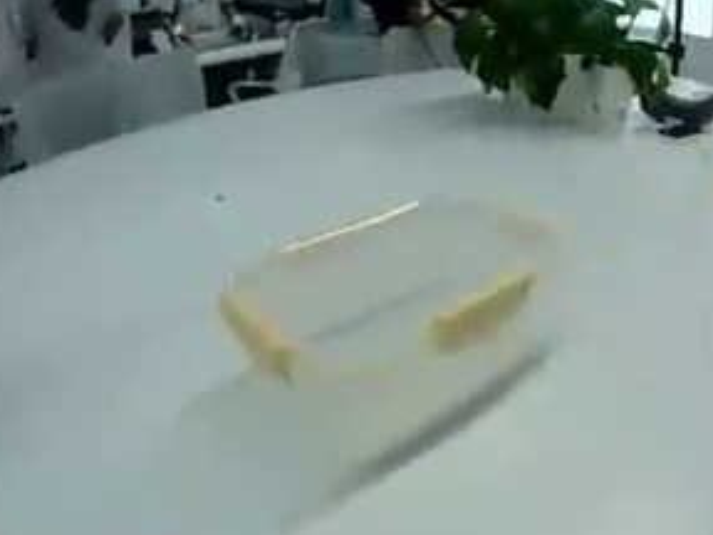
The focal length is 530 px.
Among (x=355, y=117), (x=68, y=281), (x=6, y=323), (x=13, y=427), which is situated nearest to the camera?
(x=13, y=427)

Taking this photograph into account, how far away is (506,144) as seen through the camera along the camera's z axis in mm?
707

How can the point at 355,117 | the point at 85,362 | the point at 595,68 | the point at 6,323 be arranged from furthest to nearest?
the point at 355,117, the point at 595,68, the point at 6,323, the point at 85,362

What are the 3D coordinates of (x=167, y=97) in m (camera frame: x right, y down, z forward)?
(-0.451, -0.397, 1.132)

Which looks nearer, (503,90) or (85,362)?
(85,362)

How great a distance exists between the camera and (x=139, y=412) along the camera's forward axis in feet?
0.945

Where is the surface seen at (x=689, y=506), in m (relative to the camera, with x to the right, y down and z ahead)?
(0.153, 0.111, 0.190)

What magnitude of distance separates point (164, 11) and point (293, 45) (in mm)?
2665

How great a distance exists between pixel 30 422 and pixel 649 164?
741 millimetres

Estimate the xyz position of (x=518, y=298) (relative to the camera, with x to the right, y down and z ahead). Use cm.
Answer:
(7.8, 1.4, 24.5)

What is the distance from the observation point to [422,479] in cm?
23.0

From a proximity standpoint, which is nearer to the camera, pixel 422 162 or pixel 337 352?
pixel 337 352

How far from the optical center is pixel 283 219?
519 mm

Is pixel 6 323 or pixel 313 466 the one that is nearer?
pixel 313 466

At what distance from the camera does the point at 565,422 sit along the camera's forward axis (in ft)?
0.827

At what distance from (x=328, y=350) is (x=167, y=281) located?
18.2 centimetres

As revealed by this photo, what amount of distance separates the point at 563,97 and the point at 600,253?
1.664ft

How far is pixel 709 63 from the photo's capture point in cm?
416.5

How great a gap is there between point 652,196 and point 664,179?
0.080 m

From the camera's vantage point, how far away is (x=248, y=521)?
0.218m

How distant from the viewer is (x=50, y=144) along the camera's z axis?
102.6 centimetres

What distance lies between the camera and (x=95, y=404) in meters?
0.297

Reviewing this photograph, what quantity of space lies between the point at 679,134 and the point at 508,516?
828 mm
